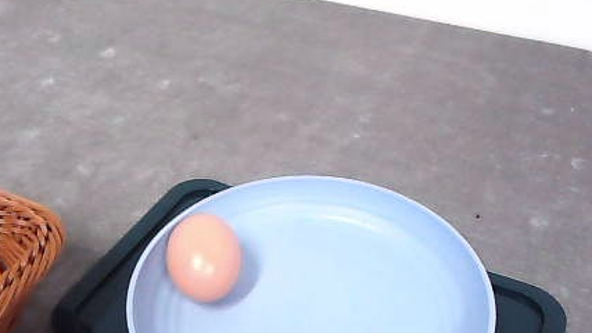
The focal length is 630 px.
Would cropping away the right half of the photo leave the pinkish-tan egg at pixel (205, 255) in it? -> Yes.
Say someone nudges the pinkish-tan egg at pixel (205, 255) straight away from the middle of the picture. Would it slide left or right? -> Left.
